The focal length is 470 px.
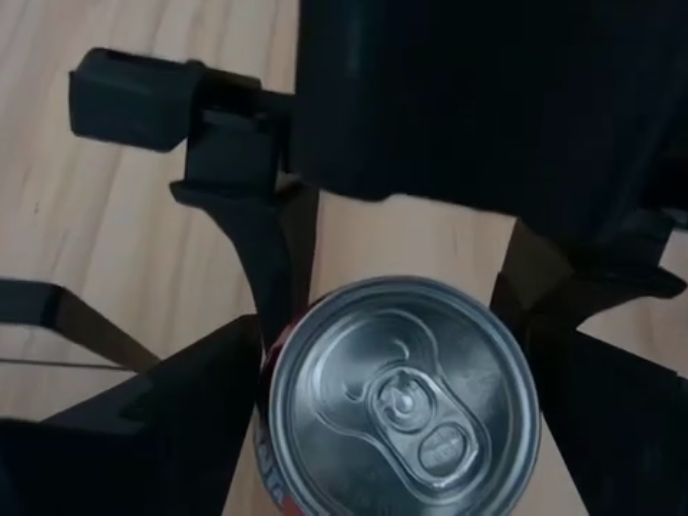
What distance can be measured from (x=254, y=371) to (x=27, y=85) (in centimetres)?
35.5

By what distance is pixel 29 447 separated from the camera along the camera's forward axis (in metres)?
0.038

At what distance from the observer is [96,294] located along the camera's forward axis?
0.958 feet

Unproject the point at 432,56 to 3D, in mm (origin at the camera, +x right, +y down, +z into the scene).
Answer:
(10, -23, 53)

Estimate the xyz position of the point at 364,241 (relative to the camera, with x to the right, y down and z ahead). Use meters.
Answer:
(0.015, -0.012, 0.329)

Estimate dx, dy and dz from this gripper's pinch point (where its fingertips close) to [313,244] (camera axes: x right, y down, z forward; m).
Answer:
(-0.025, -0.025, 0.047)

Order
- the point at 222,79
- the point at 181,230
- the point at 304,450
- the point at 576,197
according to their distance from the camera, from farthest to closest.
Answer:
the point at 181,230 → the point at 222,79 → the point at 304,450 → the point at 576,197

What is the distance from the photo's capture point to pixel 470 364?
3.78 inches

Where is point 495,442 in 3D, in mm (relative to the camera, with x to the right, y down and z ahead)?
(30, 36, 89)

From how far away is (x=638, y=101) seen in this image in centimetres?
5.1

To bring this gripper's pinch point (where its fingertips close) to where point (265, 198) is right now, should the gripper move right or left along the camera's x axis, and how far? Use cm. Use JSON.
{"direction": "left", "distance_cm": 3.4}

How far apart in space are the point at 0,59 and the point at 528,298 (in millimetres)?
404

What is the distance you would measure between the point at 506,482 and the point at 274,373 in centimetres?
4.9

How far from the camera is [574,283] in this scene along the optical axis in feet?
0.369

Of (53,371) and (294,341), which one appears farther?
(53,371)

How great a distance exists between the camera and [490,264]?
1.099 ft

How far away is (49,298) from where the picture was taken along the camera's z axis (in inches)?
4.49

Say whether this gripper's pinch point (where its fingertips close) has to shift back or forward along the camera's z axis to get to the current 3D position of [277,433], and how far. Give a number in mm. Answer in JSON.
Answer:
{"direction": "back", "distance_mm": 22}

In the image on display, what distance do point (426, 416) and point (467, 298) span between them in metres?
0.027

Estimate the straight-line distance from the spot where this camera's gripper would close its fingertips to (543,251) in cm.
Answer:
5.1

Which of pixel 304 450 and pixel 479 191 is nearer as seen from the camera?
pixel 479 191

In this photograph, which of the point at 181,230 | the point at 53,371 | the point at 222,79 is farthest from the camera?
the point at 181,230

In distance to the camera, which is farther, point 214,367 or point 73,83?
point 73,83

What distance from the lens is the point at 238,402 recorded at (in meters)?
0.086

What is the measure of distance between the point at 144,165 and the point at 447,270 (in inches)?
8.89

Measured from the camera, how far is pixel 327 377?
9.4 cm

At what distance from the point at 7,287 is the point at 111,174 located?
0.236 metres
